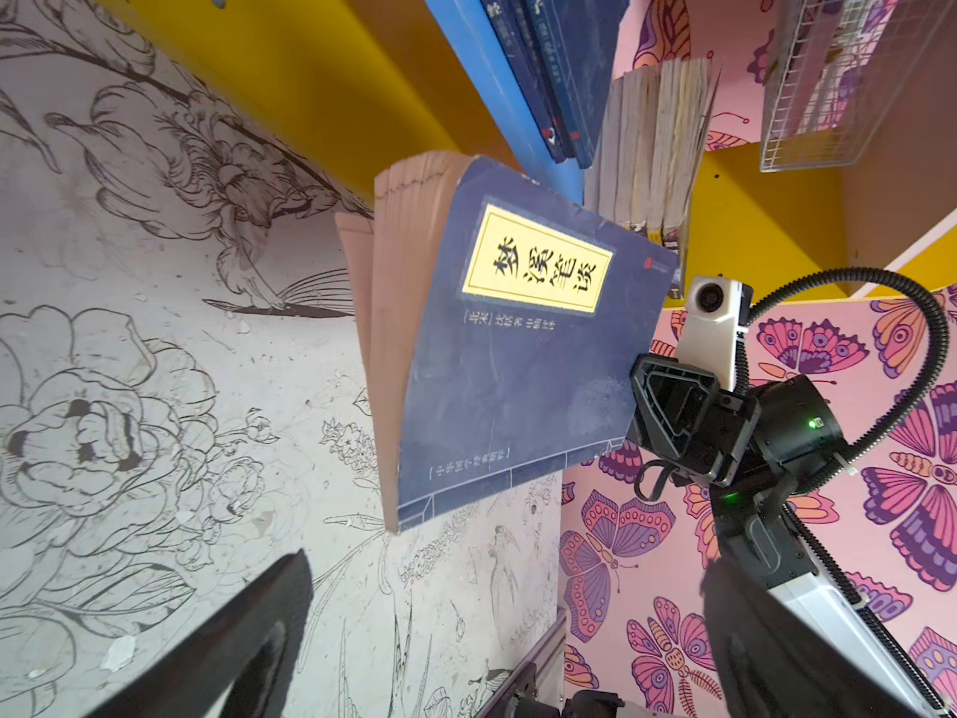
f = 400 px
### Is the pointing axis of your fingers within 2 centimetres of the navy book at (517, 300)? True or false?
False.

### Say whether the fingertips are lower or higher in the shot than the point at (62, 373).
Lower.

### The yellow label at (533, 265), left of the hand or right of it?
Right.

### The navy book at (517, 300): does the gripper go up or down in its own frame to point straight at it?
Up.

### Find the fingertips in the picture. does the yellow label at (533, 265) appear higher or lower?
Higher.

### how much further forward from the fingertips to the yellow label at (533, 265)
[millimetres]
~102 millimetres.

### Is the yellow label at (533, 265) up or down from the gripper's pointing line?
Up.

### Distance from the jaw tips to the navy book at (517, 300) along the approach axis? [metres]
~0.096 metres.

